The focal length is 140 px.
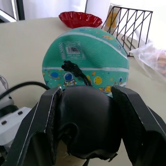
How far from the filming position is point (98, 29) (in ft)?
0.791

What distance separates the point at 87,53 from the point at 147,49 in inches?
15.00

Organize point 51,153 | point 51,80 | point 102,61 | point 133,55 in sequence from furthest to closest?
point 133,55, point 51,80, point 102,61, point 51,153

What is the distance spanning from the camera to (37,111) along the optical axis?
0.210ft

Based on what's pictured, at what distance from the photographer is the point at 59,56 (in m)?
0.260

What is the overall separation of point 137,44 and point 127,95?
25.20 inches

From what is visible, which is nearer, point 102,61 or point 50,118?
point 50,118

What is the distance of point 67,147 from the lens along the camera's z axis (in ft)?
0.210

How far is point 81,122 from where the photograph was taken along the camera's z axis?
0.066 metres

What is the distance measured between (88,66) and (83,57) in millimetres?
19

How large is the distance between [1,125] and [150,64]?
0.480m

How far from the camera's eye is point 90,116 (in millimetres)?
69

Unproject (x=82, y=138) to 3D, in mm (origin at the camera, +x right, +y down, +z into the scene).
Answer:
(0, 26, 64)

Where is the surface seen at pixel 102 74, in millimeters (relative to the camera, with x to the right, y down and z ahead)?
(30, -13, 218)

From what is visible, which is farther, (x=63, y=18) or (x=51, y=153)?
(x=63, y=18)

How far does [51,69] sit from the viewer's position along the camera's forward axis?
0.269 metres

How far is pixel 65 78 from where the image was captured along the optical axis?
0.261 metres

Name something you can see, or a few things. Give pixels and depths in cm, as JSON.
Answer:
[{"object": "black handle", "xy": [83, 121], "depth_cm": 6.7}, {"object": "ball", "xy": [97, 52], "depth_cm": 21.3}]
